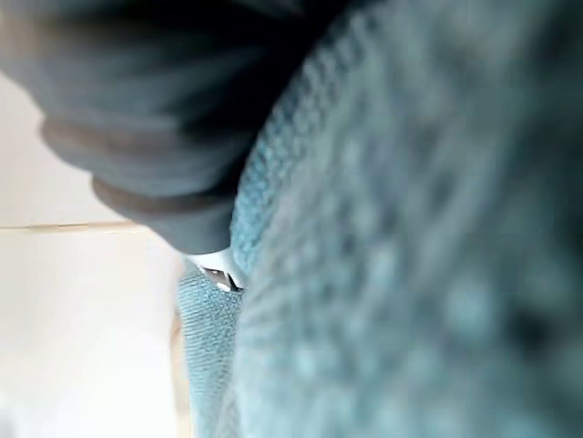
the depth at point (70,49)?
about 1.9 inches

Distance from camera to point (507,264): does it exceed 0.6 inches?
yes

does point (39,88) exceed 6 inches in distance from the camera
no

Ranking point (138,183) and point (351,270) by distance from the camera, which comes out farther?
point (138,183)

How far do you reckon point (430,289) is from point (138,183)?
about 3.0 inches

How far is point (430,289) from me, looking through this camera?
about 1.3 inches

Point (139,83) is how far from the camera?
about 2.1 inches

